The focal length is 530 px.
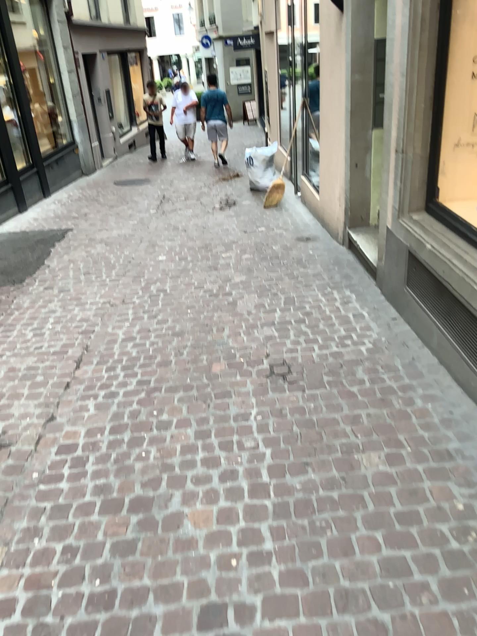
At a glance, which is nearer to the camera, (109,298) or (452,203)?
(452,203)

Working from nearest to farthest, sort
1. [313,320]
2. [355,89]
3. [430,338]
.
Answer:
[430,338] → [313,320] → [355,89]

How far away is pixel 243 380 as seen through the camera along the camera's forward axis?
2.91m

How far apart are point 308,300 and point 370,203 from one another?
51.2 inches

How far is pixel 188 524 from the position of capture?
199 centimetres

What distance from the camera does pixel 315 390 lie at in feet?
9.04

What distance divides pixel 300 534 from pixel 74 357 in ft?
6.50

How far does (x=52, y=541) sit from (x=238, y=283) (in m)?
2.63

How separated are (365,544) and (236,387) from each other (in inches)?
47.0

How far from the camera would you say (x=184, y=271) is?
4.66 metres

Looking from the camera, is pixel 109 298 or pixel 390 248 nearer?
pixel 390 248

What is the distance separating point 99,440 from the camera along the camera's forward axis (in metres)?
2.53

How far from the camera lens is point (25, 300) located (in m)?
4.30

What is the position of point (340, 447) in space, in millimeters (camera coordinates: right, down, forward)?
(450, 595, 2307)

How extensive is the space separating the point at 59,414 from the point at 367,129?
3.38 metres

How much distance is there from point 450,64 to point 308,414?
2156 mm

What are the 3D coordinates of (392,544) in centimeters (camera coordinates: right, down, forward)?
(53, 79, 180)

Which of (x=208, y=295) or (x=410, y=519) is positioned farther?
(x=208, y=295)

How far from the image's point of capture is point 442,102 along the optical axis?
3131mm

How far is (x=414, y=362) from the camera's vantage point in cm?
291

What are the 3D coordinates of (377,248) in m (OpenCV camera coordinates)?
(1.05, -0.47, 3.96)

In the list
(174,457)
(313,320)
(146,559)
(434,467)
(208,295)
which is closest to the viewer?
(146,559)

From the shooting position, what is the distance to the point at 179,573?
1.78m
